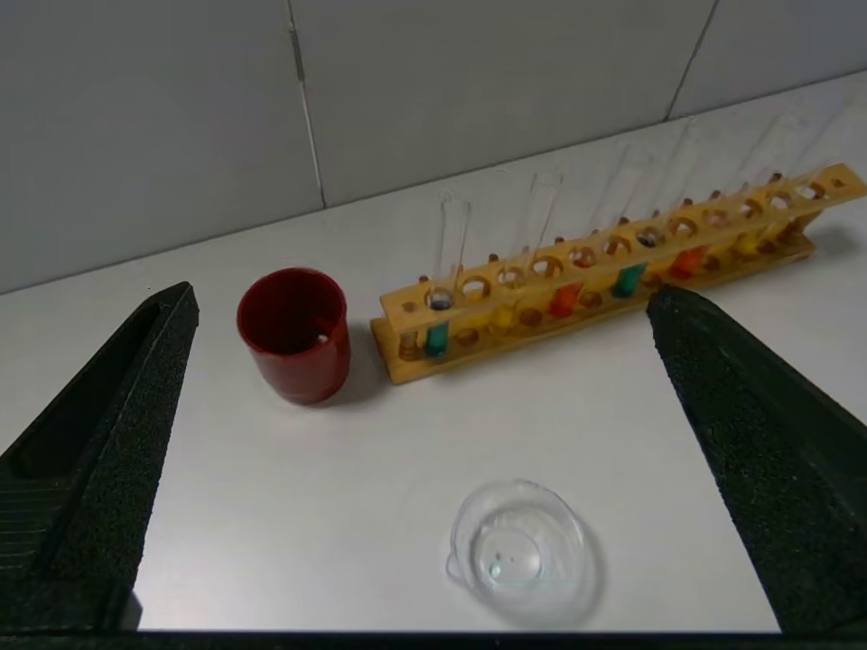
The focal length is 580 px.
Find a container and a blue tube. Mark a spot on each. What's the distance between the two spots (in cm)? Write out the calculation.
Container: pixel (522, 552), depth ≈ 42.1 cm
Blue tube: pixel (438, 338), depth ≈ 48.0 cm
Offset across the image ≈ 16.2 cm
Depth offset = 48.0 - 42.1 = 5.9 cm
Total distance = √(offset across the image² + depth offset²) = √(16.2² + 5.9²) = 17.2 cm
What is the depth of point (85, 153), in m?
0.492
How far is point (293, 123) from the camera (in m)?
0.524
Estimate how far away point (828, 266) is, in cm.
54.4
